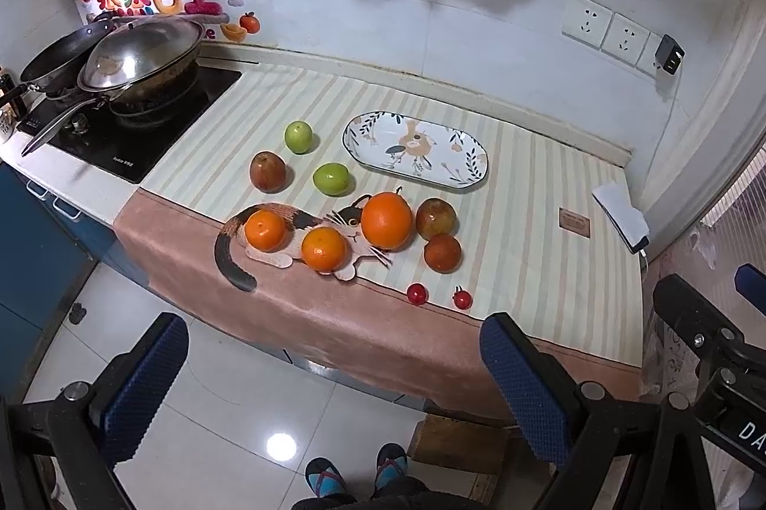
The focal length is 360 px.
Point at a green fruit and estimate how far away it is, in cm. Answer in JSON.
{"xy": [331, 176], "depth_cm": 58.4}
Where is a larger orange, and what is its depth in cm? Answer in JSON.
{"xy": [386, 213], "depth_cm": 51.2}
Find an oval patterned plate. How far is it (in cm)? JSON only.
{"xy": [389, 142], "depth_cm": 68.5}
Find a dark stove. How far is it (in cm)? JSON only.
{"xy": [95, 137], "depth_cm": 73.7}
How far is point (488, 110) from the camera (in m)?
0.739
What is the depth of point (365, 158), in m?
0.656
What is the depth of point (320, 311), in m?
0.495
